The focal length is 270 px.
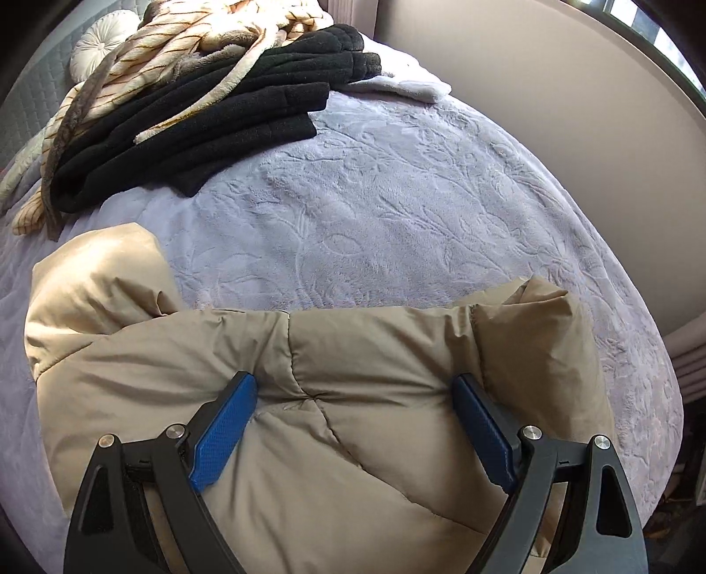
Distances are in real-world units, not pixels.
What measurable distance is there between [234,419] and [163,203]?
10.78 inches

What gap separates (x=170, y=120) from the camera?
214 mm

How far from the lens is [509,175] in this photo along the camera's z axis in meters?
0.262

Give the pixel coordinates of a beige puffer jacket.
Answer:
(308, 397)

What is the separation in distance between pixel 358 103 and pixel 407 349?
1.158 feet

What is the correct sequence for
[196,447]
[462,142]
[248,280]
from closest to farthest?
[196,447]
[248,280]
[462,142]

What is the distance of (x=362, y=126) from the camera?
11.10 inches

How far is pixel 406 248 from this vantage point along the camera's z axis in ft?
0.748

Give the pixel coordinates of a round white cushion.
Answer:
(102,42)

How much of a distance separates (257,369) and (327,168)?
0.726 ft

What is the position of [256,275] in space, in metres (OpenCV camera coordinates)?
(-0.083, -0.021, 0.214)

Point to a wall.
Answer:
[529,79]

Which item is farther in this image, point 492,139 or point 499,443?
point 492,139

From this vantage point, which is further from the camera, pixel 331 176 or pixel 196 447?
pixel 331 176

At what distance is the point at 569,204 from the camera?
25.4cm

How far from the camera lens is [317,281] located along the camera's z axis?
21.1 centimetres

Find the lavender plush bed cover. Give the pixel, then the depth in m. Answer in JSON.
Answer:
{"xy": [419, 198], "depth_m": 0.252}

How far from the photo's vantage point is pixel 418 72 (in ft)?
1.042

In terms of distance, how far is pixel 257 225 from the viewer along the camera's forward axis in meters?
0.239

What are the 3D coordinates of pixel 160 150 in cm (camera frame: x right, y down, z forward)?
(-23.8, -18.2, 22.9)

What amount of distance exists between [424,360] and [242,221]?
214 millimetres
